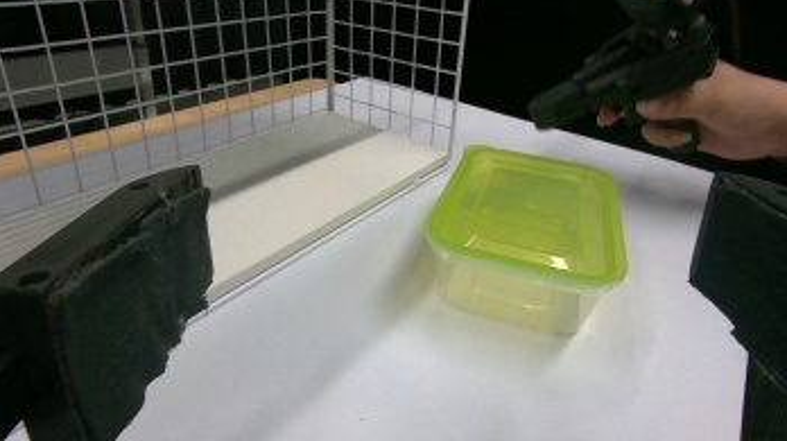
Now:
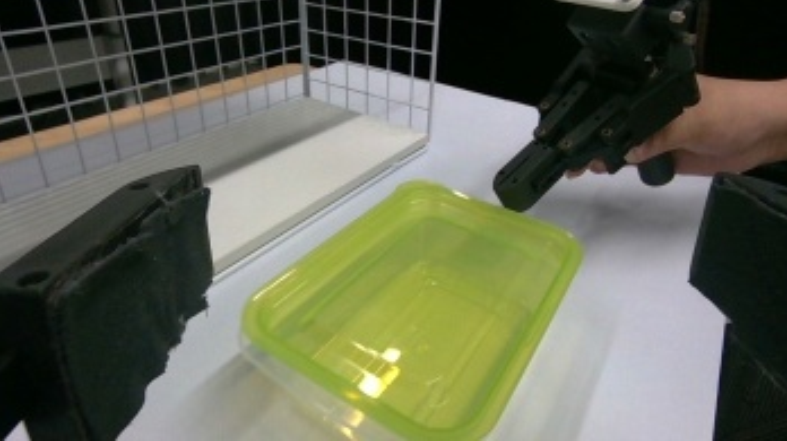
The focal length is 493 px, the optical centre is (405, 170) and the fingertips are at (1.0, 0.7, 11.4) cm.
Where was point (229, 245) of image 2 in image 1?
[246, 261]
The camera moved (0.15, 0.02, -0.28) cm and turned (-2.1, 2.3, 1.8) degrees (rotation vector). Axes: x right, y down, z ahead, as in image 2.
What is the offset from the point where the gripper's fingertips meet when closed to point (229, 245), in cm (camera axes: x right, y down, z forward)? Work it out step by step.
Same point in image 1: (246, 261)
Lens distortion: small
With the camera's turn undone = (246, 261) rotated by (2.1, -2.3, -1.8) degrees = (228, 249)
Disparity in y = 249 - 245 = 4 px, too small to triangulate
Depth by eye ~ 29.6 cm
Right of the camera = (x - centre x) * depth / focal length = (229 - 405) * 29.6 / 493 = -10.6 cm
Down from the camera = (y - centre y) * depth / focal length = (245 - 170) * 29.6 / 493 = 4.5 cm
Offset = (right, down, depth) - fingertips = (-10.6, 4.5, 29.6) - (1.0, 0.7, 11.4) = (-11.6, 3.8, 18.2) cm
Would the fingertips close on that exact spot? no
